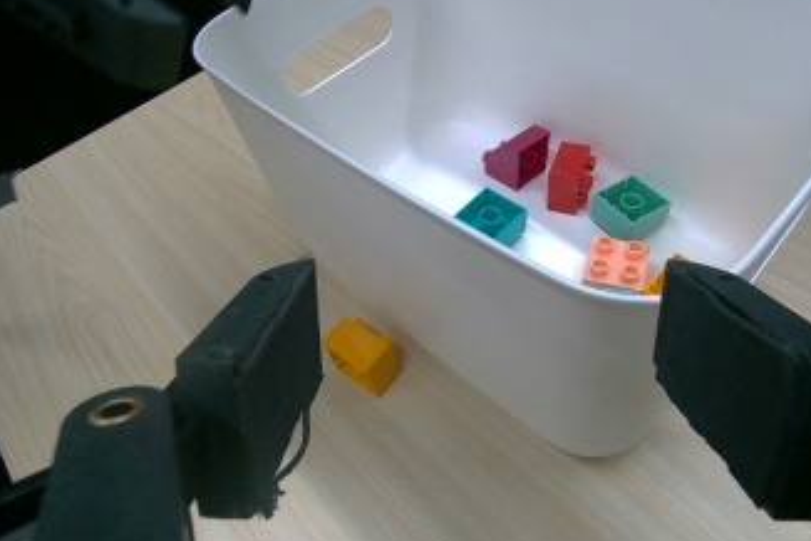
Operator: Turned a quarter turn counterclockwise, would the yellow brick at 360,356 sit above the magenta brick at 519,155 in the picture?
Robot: no
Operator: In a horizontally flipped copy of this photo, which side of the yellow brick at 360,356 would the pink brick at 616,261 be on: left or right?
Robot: left
